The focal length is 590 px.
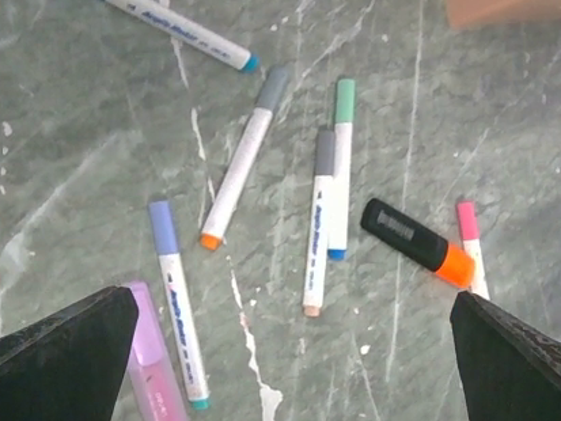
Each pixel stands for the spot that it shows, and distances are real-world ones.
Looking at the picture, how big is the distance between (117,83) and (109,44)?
22 mm

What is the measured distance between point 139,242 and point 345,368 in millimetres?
168

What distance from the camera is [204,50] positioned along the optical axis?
359 mm

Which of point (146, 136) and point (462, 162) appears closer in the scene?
point (146, 136)

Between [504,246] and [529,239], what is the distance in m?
0.032

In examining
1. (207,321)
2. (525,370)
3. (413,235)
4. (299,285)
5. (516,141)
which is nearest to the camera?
(525,370)

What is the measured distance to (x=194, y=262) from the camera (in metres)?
0.351

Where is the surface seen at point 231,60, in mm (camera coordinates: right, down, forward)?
(-29, -91, 361)

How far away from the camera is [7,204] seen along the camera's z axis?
11.92 inches

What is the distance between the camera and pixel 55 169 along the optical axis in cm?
31.5

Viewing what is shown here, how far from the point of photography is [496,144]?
48.8 centimetres

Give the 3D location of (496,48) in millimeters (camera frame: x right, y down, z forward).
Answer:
(184, -138, 492)

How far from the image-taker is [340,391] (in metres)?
0.399

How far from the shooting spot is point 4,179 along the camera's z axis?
303mm

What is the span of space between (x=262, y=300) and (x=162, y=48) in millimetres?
163

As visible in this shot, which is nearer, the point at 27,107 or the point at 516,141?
the point at 27,107

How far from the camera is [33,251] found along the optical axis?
30.8 cm

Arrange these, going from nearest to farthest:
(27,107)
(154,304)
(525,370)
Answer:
(525,370)
(27,107)
(154,304)

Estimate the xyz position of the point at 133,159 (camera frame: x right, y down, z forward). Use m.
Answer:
(-0.082, -0.028, 0.335)

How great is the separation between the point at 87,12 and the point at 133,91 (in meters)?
0.047

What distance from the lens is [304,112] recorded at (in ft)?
1.291

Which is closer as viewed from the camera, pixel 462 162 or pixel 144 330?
pixel 144 330

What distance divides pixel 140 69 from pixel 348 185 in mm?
150
